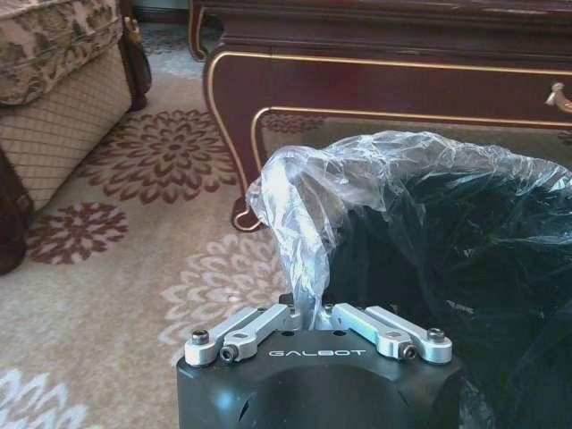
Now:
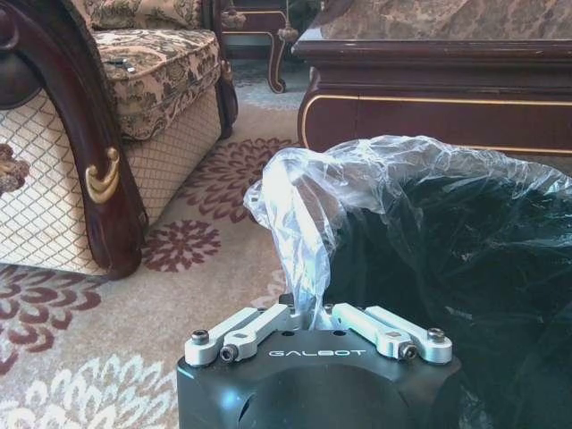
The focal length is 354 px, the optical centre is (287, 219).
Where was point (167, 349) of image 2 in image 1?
[55, 358]
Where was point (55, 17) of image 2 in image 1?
out of view
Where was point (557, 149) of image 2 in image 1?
[474, 117]
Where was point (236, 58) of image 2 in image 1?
[153, 22]
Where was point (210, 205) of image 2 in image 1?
[117, 184]
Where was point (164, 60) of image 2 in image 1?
[33, 3]
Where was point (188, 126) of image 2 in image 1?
[83, 92]
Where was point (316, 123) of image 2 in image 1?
[224, 85]
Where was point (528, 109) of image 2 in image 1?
[448, 73]
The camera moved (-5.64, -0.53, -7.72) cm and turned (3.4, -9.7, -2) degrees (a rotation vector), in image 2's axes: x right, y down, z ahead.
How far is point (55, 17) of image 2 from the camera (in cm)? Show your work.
In image 1: out of view, so can't triangulate
Depth: about 59.1 cm
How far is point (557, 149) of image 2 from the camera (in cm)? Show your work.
In image 1: (474, 117)
Lens distortion: small
Corrected for the turn = (474, 117) rotated by (-3.4, 9.7, 2) degrees = (559, 137)
Parallax in y = 137 - 149 = -12 px
Pixels from centre = 137 - 219 = -82 px
Depth = (focal length * move down - pixels from centre * move ahead) / parallax = (354 * (-0.53) - (-82) * (-7.72)) / (-12) = (-187.62 - 633.04) / (-12) = -820.66 / (-12) = 68.4 cm
